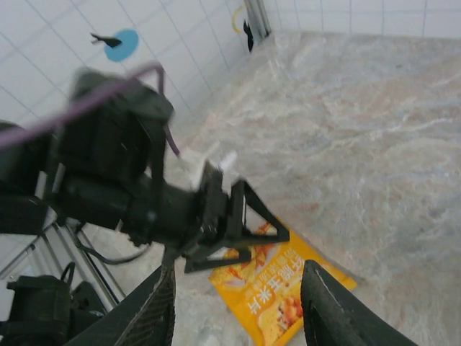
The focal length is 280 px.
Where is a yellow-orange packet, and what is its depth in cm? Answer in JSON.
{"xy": [260, 290], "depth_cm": 34.3}
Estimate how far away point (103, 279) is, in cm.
48.2
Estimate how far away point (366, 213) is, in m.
0.38
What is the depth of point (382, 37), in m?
0.59
